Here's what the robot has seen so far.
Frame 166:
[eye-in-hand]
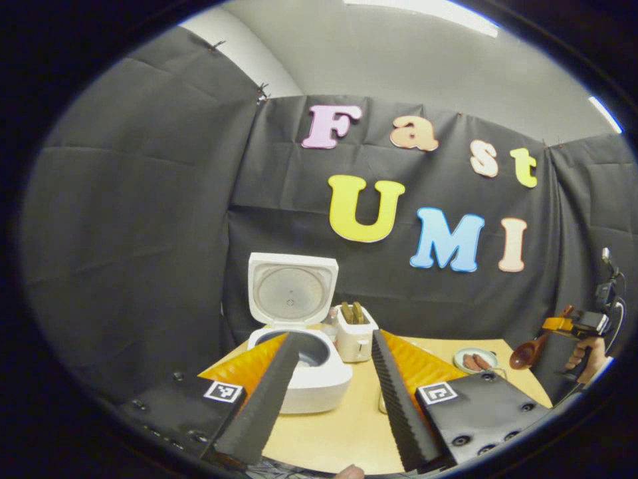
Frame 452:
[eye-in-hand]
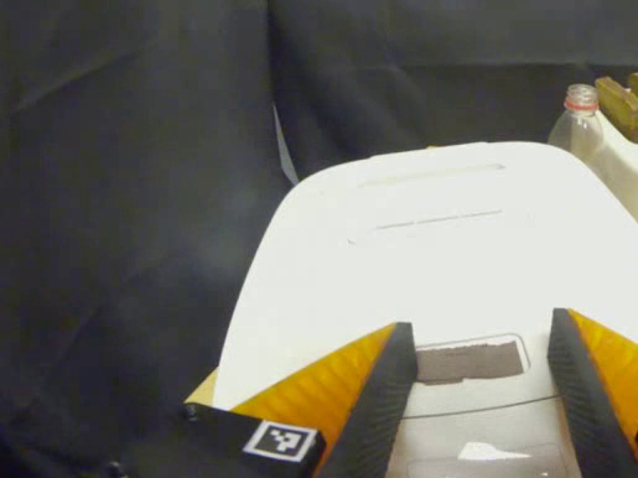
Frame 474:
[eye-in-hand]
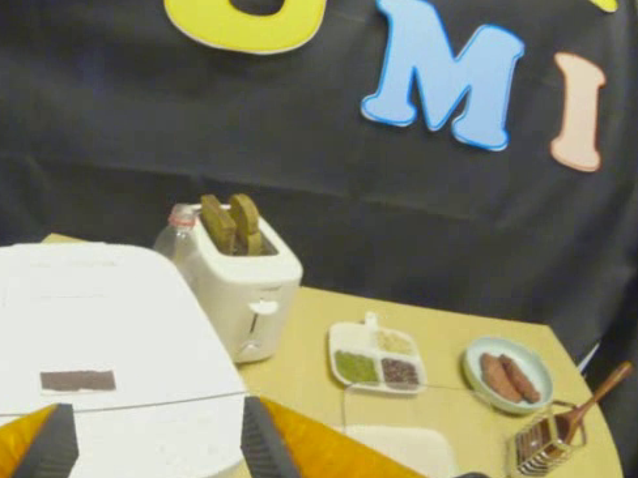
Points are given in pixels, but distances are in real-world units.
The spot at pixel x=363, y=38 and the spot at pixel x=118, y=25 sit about 50.0 centimetres from each other.
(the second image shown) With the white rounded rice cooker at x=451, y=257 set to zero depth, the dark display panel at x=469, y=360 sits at -5.4 centimetres.
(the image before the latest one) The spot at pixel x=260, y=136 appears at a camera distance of 88.8 centimetres.
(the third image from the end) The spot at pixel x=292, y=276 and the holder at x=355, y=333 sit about 32.6 centimetres from each other.
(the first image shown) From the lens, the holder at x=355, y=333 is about 67.9 centimetres away.
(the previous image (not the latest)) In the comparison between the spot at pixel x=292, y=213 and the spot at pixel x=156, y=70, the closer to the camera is the spot at pixel x=292, y=213.
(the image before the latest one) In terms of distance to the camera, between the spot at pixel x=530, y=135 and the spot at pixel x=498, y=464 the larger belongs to the spot at pixel x=530, y=135.
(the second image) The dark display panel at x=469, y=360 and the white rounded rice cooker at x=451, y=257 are 7.5 centimetres apart.
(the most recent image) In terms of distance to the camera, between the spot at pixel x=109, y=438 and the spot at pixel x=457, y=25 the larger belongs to the spot at pixel x=457, y=25.
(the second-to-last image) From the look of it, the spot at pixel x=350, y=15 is 68.7 centimetres from the camera.
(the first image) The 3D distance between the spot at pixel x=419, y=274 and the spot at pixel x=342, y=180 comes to 67.1 centimetres.
